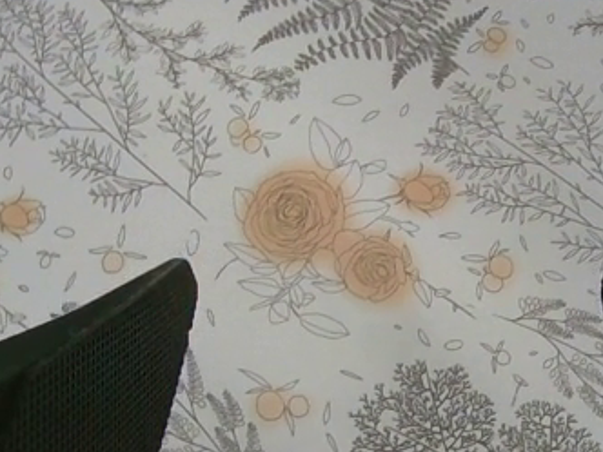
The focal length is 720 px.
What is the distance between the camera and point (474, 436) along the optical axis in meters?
0.27

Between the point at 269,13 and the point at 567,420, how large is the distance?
220 millimetres

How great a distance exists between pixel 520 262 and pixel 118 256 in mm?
165

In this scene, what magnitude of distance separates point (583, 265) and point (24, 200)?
23.7 cm

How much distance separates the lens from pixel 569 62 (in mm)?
307

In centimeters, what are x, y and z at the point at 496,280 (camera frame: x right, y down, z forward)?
(7.9, 2.2, 28.4)

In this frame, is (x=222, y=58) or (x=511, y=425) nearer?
(x=511, y=425)

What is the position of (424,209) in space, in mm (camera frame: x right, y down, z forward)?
(52, -7, 297)

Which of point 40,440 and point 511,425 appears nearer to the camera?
point 40,440

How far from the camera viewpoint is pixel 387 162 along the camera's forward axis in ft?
1.00

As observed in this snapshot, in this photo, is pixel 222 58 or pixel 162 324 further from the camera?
pixel 222 58

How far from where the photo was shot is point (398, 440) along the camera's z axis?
0.894 ft

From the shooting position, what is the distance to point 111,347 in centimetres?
11.3

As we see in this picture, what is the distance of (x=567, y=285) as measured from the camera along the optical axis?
279mm

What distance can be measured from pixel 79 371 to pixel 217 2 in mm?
267

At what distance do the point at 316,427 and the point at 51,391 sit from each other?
7.64 inches

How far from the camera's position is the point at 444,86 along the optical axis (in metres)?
0.31

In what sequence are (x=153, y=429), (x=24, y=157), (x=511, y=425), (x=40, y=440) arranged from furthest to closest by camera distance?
(x=24, y=157) → (x=511, y=425) → (x=153, y=429) → (x=40, y=440)

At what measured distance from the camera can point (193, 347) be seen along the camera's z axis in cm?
29.4

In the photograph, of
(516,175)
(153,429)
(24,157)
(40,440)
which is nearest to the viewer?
(40,440)

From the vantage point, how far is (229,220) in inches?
12.08

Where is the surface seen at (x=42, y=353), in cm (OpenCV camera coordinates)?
(-3.3, 1.6, 10.0)

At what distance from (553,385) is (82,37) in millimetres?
259
